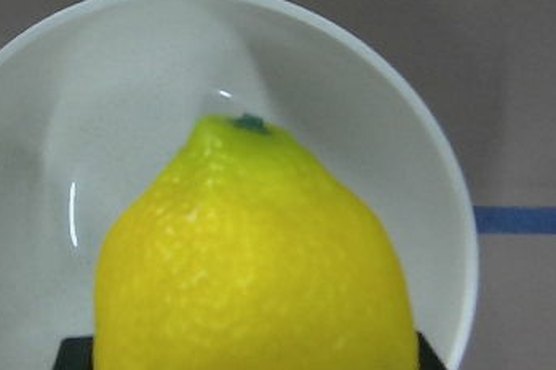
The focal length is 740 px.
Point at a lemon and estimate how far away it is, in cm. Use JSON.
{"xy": [254, 338], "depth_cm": 11.7}
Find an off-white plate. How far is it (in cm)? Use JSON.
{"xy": [71, 120], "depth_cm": 24.2}
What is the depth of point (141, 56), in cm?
23.1
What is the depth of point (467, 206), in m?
0.190
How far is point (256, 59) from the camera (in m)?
0.240
